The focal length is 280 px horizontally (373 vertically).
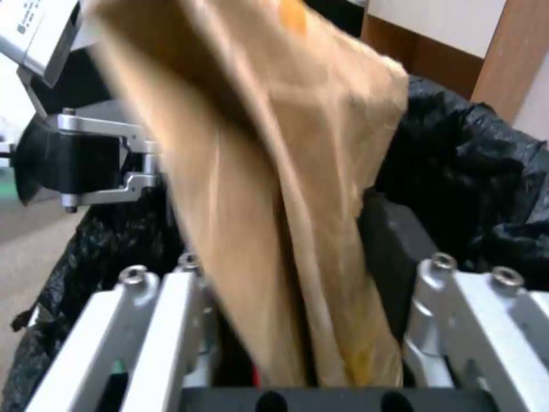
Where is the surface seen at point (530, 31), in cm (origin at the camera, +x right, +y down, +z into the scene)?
(63.8, -32.6, 69.6)

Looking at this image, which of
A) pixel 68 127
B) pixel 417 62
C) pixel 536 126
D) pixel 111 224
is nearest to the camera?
pixel 68 127

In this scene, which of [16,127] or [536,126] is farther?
[536,126]

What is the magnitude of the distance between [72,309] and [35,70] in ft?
0.358

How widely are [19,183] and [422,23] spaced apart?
866 mm

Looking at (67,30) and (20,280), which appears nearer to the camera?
(67,30)

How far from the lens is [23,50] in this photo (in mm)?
162

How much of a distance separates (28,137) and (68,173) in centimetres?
2.8

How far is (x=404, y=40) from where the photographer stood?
39.90 inches

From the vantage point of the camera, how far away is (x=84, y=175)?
15.9cm

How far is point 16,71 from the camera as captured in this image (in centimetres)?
16.3

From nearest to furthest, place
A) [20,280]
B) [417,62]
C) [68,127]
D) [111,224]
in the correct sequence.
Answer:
1. [68,127]
2. [111,224]
3. [20,280]
4. [417,62]

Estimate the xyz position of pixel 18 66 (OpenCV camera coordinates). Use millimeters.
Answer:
(-152, -62, 164)

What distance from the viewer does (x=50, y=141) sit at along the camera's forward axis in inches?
6.03

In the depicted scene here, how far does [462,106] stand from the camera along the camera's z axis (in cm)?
16.0

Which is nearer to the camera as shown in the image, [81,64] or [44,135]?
[44,135]

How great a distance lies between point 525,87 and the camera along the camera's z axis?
0.821m

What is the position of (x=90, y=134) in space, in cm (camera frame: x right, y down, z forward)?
(-10.8, -3.1, 16.2)

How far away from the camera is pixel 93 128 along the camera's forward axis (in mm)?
163

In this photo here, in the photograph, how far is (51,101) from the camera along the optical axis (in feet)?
2.042

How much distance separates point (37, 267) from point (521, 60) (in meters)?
1.238

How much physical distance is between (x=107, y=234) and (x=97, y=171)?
0.119 ft

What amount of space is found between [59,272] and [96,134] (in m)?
0.066
